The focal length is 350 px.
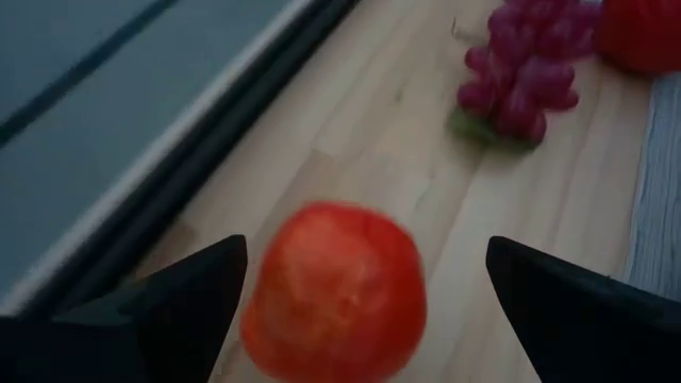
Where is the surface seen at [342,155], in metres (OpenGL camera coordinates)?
(-0.001, 0.023, -0.209)

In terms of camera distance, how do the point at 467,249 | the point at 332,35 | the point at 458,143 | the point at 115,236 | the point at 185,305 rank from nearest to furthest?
the point at 185,305 < the point at 115,236 < the point at 467,249 < the point at 458,143 < the point at 332,35

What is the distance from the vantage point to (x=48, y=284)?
0.150 metres

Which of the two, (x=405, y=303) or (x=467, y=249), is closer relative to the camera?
(x=405, y=303)

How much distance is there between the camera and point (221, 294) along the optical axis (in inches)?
3.47

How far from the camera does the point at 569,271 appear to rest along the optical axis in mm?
79

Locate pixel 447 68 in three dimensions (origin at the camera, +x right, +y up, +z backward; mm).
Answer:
(74, 90, -245)

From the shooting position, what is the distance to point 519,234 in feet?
0.649

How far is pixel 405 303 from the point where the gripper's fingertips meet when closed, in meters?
0.023

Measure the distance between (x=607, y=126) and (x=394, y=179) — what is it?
0.527 ft

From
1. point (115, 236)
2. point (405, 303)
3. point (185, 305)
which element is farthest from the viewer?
point (115, 236)

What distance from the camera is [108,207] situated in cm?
16.6

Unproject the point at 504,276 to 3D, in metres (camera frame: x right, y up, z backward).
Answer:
(0.046, -0.023, -0.098)

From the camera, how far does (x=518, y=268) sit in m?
0.092

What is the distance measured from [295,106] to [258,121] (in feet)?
0.084

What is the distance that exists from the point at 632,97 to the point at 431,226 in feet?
0.632

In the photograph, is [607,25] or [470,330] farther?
[607,25]

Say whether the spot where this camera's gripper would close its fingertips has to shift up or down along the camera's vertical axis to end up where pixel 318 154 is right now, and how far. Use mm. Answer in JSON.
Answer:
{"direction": "up", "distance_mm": 43}

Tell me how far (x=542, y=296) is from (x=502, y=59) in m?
0.165

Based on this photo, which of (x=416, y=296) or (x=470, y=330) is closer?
(x=416, y=296)

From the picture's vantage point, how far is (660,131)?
0.239m

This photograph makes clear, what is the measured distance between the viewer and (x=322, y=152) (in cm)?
20.8

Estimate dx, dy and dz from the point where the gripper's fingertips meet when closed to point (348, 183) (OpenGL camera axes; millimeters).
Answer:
(-7, 26, -92)

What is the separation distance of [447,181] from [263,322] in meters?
0.138

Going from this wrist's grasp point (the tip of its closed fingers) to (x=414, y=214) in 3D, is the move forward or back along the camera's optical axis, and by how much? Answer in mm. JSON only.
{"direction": "forward", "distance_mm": 88}

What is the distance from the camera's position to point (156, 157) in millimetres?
179

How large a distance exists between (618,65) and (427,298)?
0.780ft
